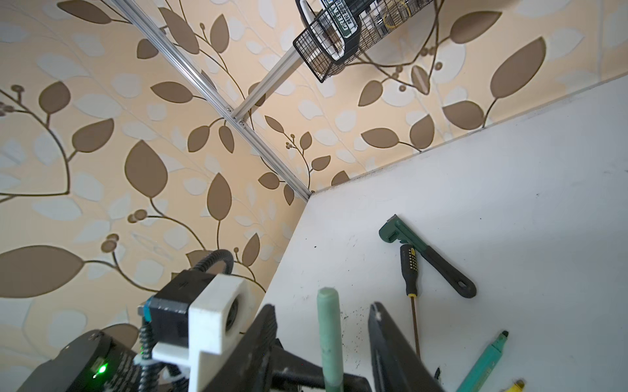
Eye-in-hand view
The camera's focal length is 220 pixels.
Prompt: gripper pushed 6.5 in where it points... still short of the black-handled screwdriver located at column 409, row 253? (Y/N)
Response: Y.

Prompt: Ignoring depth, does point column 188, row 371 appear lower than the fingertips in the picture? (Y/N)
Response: Y.

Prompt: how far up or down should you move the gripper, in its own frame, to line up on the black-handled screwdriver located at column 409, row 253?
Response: Down 7.9 in.

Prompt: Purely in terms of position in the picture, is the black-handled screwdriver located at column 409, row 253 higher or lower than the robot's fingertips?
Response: Higher.

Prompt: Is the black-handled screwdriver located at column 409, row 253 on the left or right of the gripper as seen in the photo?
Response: Right.

